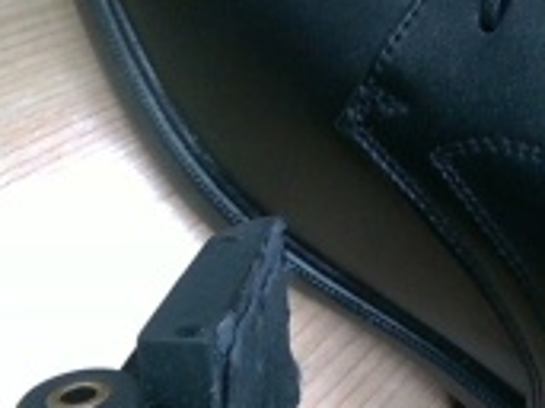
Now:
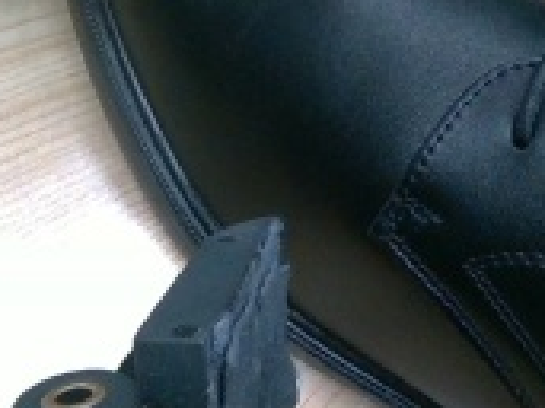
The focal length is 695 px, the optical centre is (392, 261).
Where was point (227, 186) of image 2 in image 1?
[202, 93]
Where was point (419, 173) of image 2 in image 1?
[384, 61]
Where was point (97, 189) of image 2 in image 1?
[76, 103]
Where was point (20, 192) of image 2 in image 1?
out of view
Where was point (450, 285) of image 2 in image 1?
[418, 177]
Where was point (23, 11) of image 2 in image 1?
out of view
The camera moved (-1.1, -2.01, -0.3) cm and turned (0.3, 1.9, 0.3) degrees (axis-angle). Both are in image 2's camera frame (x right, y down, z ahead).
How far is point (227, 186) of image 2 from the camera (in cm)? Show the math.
In image 1: (202, 93)
Lens distortion: small
Corrected for the turn = (202, 93) rotated by (-0.3, -1.9, -0.3) degrees = (176, 96)
Parallax in y = 96 - 186 = -90 px
Pixels from centre = 96 - 261 = -165 px
Depth = (focal length * move down - pixels from centre * move ahead) / parallax = (695 * (-2.01) - (-165) * (-0.3)) / (-90) = (-1396.95 - 49.5) / (-90) = -1446.45 / (-90) = 16.1 cm
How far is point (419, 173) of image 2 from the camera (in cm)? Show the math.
In image 1: (384, 61)
Lens distortion: small
Corrected for the turn = (384, 61) rotated by (-0.3, -1.9, -0.3) degrees = (360, 65)
Parallax in y = 65 - 173 = -108 px
Pixels from centre = 65 - 261 = -196 px
Depth = (focal length * move down - pixels from centre * move ahead) / parallax = (695 * (-2.01) - (-196) * (-0.3)) / (-108) = (-1396.95 - 58.8) / (-108) = -1455.75 / (-108) = 13.5 cm
